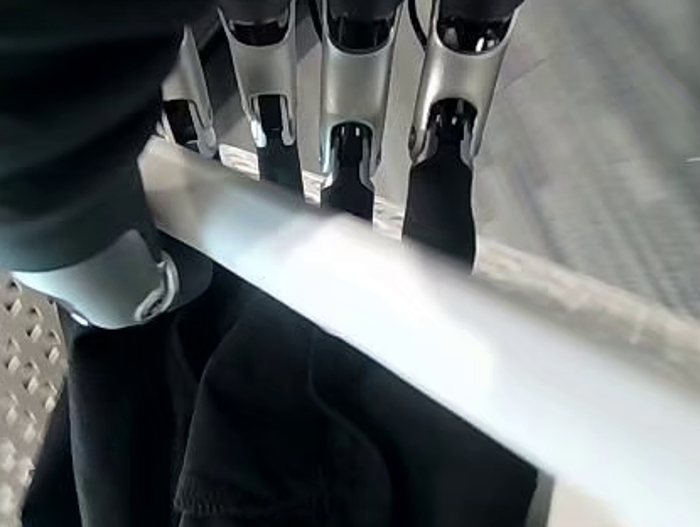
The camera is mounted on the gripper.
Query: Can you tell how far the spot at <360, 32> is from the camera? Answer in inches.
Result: Its depth is about 4.5 in.
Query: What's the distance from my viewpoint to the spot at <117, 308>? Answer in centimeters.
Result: I'd say 8.4 cm.
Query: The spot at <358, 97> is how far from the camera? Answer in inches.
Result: It's about 5.4 in away.
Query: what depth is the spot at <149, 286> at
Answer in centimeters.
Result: Roughly 8.5 cm.
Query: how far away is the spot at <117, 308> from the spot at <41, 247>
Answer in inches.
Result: I'd say 0.8 in.
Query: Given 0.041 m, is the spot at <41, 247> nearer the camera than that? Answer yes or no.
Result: no
